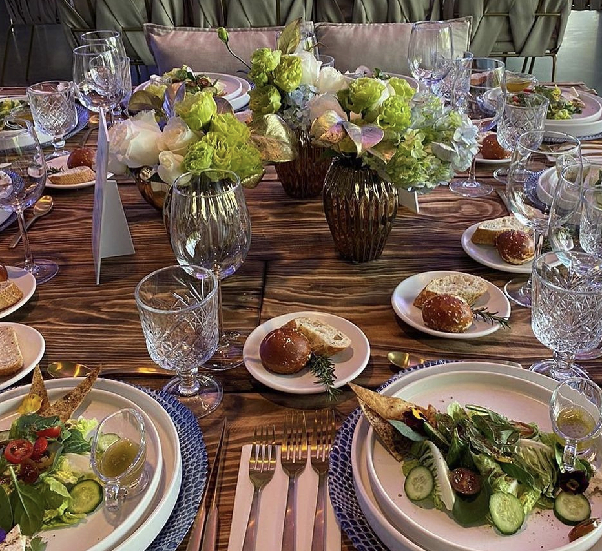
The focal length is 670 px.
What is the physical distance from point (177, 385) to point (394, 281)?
473 mm

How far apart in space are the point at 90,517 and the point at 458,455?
1.46 feet

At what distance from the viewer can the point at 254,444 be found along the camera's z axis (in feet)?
3.01

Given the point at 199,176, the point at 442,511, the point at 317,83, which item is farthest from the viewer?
the point at 317,83

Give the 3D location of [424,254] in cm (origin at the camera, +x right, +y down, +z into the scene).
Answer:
(25, -4, 137)

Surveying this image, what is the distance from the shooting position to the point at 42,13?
14.5 feet

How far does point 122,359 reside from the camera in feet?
3.65

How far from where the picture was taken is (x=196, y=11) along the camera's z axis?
341cm

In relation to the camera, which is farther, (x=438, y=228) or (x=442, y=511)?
(x=438, y=228)

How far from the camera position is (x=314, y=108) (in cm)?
123

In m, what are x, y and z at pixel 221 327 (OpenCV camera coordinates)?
(-0.14, 0.09, 1.17)

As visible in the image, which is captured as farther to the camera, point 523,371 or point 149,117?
point 149,117

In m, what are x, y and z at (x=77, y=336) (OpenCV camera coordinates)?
(-0.39, 0.11, 1.17)

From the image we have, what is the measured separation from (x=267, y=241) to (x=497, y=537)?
84 centimetres

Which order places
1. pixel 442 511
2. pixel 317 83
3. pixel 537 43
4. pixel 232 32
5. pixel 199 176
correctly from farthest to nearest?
pixel 537 43
pixel 232 32
pixel 317 83
pixel 199 176
pixel 442 511

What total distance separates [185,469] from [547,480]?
45 centimetres

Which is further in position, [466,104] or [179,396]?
[466,104]

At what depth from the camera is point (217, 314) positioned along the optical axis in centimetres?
99

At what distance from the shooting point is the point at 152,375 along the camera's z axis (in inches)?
42.2

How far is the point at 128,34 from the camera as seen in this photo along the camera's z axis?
11.9 ft

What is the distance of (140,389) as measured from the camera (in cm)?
97

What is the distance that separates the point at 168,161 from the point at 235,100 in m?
0.98

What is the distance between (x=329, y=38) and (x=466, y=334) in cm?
152
